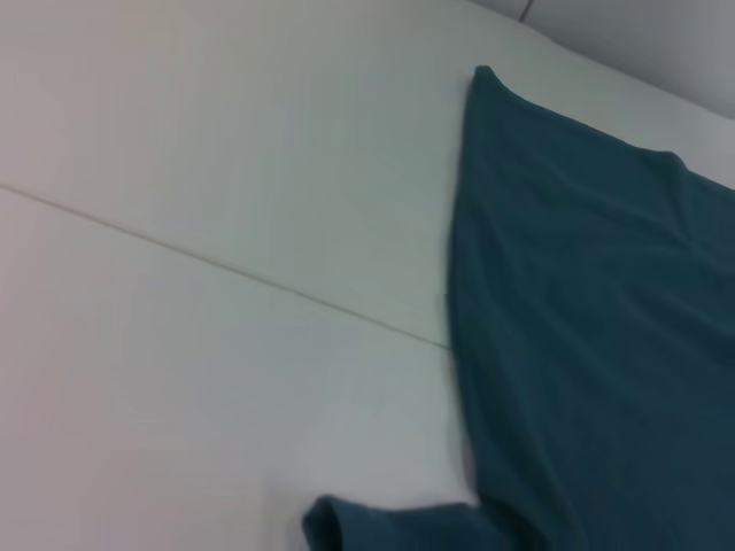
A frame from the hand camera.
estimated depth of the point at (387,341): 30.2cm
d(the point at (201,313), the point at (463,425)): 11.3cm
the point at (650,173) compared to the point at (265,177), nearer: the point at (265,177)
deeper object, the point at (387,420) vs the point at (229,196): the point at (229,196)
camera range to the point at (201,313): 27.5cm
distance the point at (387,341) to the point at (650,173): 35.4cm
the point at (463,425) distance from lens: 28.1cm
